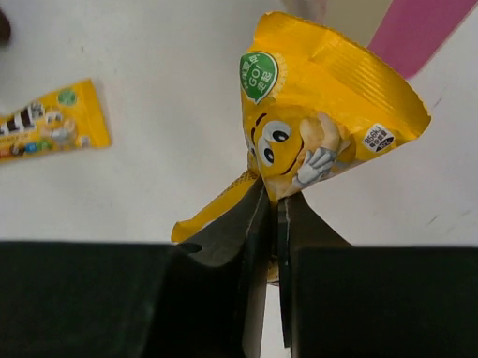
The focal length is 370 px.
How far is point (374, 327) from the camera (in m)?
0.030
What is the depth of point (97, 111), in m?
0.350
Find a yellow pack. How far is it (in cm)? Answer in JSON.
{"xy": [62, 121], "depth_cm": 33.7}
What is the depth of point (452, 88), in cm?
42.6
